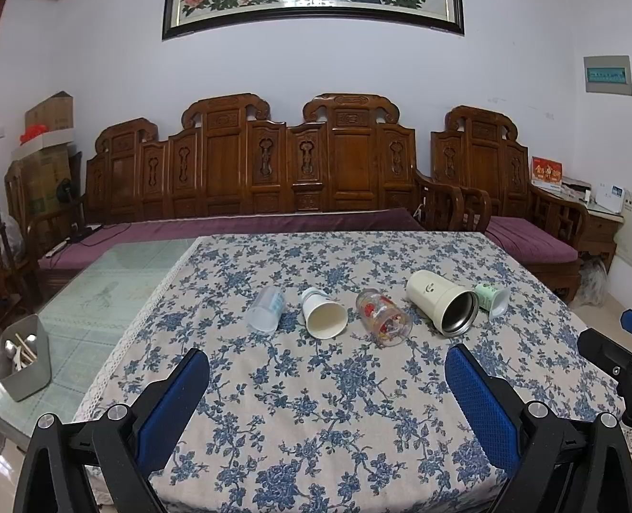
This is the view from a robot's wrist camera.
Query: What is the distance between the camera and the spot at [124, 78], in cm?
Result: 134.7 centimetres.
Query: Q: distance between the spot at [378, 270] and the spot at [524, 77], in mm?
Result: 1857 millimetres.
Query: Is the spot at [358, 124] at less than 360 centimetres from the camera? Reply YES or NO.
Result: YES.
